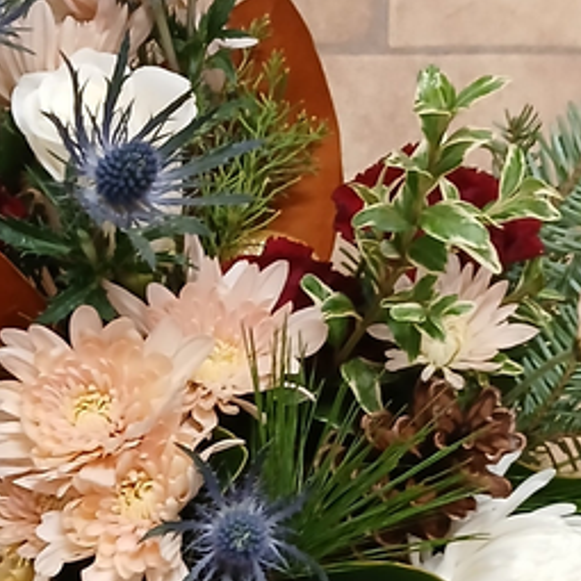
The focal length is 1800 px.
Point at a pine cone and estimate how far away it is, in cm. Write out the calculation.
Location: (447, 431)
Edge pixels: (422, 381), (475, 504)
Apparent size = √((475 - 422)² + (504 - 381)²) = 134 px
Actual size ≈ 4.2 cm
Depth = focal length × actual size / apparent size = 1800 × 4.2 / 134 = 56.4 cm
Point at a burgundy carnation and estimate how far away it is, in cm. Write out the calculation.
Location: (470, 192)
Edge pixels: (340, 185), (538, 228)
Apparent size = √((538 - 340)² + (228 - 185)²) = 203 px
Actual size ≈ 6.4 cm
Depth = focal length × actual size / apparent size = 1800 × 6.4 / 203 = 56.7 cm
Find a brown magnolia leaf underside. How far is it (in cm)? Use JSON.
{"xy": [313, 101], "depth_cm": 64.5}
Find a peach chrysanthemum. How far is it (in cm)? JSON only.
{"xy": [76, 399], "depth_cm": 55.7}
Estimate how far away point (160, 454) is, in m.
0.557
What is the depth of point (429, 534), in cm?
58.3
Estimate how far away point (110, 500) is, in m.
0.557
